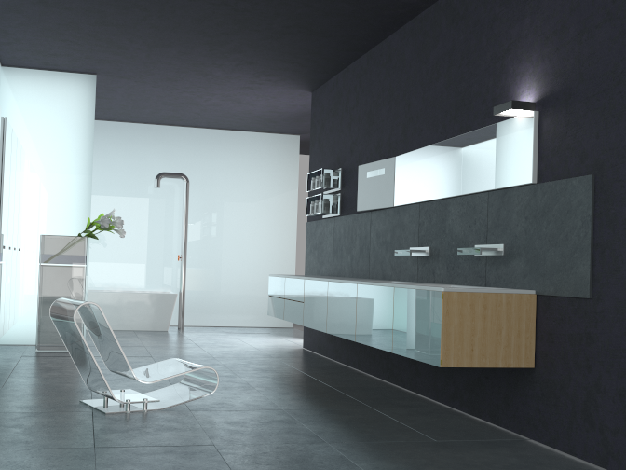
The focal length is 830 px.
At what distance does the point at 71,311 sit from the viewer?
20.6 ft

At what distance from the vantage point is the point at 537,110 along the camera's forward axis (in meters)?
6.12

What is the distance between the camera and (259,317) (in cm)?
1590

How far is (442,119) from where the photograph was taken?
776cm

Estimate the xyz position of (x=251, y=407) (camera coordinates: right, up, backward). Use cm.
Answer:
(-52, -145, -694)

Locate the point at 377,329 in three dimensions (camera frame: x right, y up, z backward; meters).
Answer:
(0.55, -0.80, -7.02)

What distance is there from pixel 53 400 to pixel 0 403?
1.41 ft

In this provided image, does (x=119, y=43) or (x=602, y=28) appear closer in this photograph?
(x=602, y=28)

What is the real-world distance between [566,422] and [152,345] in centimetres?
737

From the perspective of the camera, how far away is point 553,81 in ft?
19.5

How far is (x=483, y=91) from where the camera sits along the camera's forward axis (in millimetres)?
6966

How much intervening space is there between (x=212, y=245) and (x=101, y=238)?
2081 millimetres

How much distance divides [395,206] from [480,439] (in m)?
3.31

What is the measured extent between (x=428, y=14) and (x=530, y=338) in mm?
3680

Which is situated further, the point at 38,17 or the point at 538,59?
the point at 38,17

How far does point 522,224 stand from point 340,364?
459cm

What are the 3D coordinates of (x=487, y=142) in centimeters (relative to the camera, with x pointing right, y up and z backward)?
(142, 75, -678)

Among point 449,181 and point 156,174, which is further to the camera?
point 156,174

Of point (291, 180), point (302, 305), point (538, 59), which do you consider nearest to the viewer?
point (538, 59)

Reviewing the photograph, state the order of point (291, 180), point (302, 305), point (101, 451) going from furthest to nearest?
point (291, 180)
point (302, 305)
point (101, 451)

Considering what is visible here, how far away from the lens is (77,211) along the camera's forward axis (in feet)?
37.3

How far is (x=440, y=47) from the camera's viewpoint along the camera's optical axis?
25.8ft

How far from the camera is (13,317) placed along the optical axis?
32.5 ft
